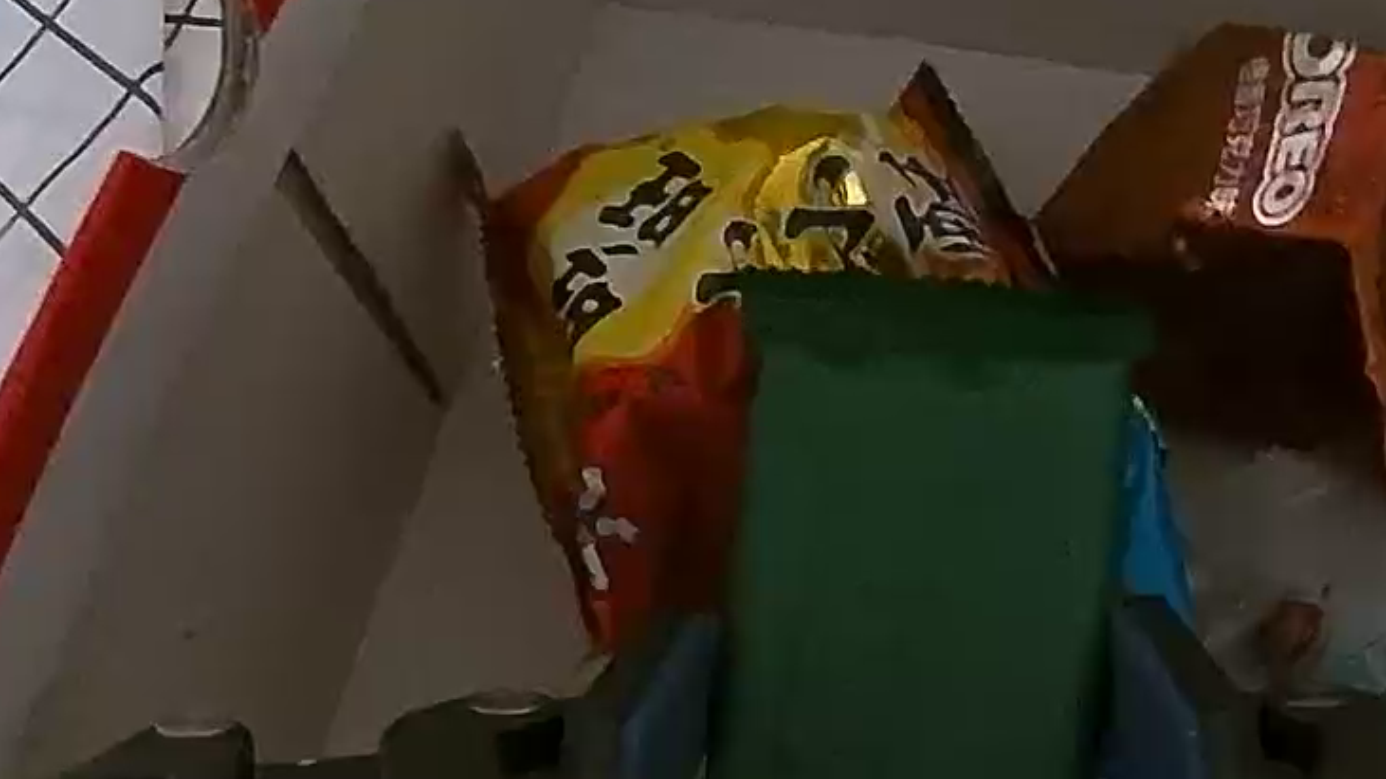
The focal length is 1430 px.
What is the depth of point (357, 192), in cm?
20.2
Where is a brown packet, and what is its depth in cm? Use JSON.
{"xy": [1328, 217], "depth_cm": 18.7}
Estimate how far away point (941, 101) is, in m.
0.24
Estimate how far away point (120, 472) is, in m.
0.15
